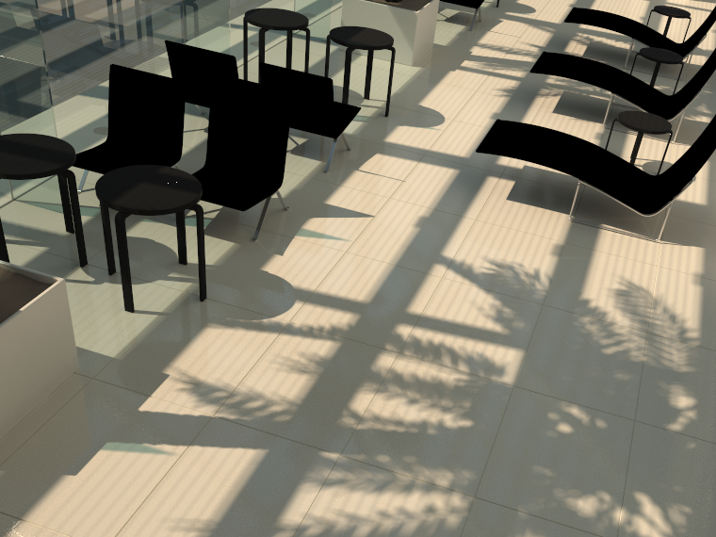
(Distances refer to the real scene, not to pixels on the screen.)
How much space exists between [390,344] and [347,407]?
78 cm

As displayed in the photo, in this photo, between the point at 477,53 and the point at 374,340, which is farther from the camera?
the point at 477,53

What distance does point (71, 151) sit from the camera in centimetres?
608

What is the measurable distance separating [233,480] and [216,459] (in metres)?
0.20

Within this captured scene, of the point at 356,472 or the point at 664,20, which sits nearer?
the point at 356,472

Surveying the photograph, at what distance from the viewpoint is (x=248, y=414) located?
4968 mm

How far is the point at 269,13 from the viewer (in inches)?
376

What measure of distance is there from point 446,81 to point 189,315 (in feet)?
19.7

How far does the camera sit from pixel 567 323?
6181 millimetres

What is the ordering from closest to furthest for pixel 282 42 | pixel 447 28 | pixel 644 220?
1. pixel 644 220
2. pixel 282 42
3. pixel 447 28

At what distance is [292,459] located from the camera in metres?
4.65

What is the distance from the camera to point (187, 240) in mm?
6719

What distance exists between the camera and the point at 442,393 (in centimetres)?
531

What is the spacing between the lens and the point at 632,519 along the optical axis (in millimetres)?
4451

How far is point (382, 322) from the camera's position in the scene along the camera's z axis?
5965 mm

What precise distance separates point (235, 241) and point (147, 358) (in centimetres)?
167

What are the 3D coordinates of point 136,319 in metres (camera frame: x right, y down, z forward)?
(-1.51, 0.36, 5.72)

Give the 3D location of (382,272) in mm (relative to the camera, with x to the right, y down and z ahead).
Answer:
(198, 41, 6575)

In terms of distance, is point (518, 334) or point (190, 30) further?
point (190, 30)

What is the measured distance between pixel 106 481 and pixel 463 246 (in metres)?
3.75

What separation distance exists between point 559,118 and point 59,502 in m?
7.61

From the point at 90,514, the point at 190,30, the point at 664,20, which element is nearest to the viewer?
the point at 90,514

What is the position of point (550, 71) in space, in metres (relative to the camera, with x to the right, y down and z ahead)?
(2.24, -2.25, 9.97)
